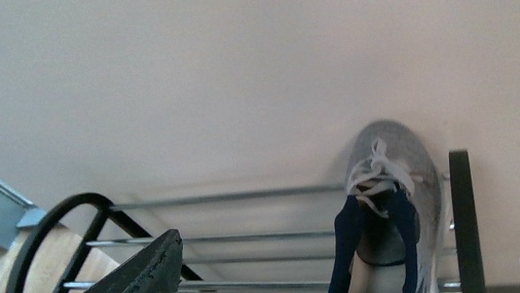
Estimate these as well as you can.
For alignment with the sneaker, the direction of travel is right.
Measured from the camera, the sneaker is 31.5 cm away.
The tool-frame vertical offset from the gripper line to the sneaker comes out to 16.1 cm down.
